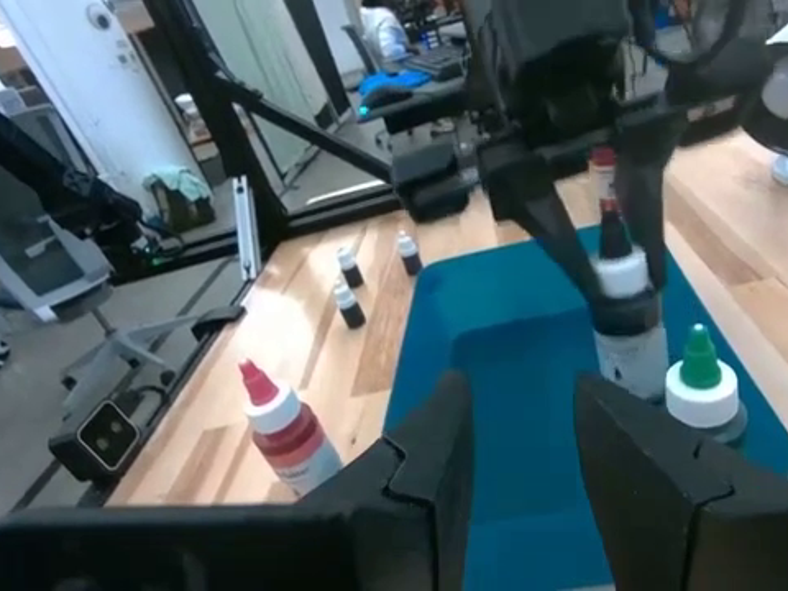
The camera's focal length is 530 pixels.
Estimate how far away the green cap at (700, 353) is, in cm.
20.7
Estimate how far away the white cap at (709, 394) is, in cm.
19.9
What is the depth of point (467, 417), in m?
0.085
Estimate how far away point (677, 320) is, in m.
0.358
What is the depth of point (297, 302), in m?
0.609
